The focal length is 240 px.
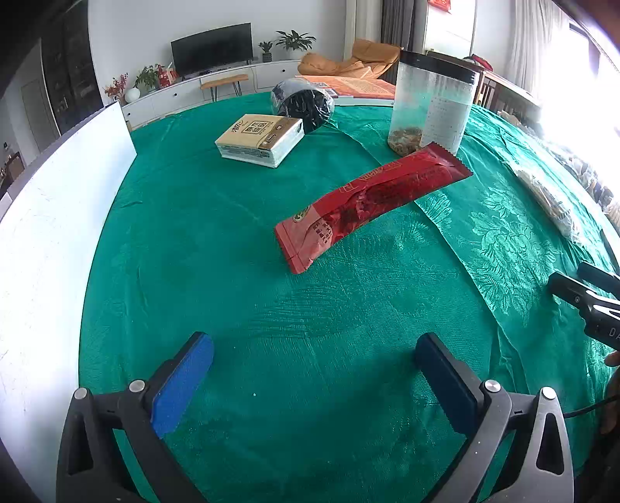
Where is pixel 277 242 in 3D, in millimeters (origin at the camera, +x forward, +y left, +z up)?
(146, 22, 15)

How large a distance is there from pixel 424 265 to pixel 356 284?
0.153 feet

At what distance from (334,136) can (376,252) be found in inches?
6.73

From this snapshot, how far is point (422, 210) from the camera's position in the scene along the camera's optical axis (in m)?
0.167

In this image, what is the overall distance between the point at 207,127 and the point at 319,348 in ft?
1.075

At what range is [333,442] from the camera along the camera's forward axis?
0.081 metres

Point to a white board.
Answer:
(46, 240)

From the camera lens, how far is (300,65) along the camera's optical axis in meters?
1.440

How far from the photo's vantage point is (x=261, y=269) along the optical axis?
13.4 cm

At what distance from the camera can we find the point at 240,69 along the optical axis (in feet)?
5.588

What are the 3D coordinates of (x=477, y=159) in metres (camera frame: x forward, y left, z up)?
(0.236, -0.215, 0.140)

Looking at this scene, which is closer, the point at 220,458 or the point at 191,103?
the point at 220,458

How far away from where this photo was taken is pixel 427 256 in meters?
0.141

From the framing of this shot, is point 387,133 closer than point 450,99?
No

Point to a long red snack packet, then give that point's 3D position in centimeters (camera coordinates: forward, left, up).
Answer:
(368,201), at (12.6, -3.0, 3.5)

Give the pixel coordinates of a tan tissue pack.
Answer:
[260,139]

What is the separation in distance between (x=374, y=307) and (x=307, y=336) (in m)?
0.038

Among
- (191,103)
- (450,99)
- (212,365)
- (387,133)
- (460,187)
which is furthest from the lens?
(191,103)

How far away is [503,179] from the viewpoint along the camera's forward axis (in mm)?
215

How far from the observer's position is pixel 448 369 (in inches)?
2.88
